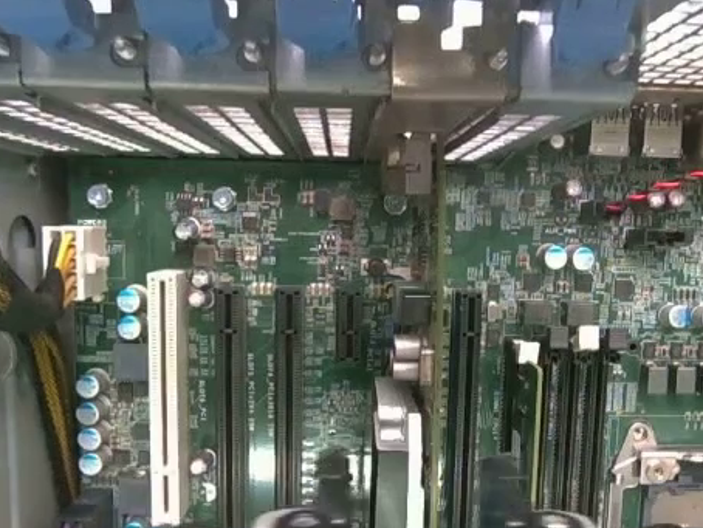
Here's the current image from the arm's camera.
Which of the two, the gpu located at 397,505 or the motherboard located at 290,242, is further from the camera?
The motherboard is deeper.

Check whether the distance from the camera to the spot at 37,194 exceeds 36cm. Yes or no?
No.

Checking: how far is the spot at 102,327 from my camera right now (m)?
About 0.21m.

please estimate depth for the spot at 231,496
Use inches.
Somewhere near 9in.

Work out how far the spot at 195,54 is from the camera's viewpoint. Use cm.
That's 10cm.

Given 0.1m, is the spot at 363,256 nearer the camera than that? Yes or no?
No.

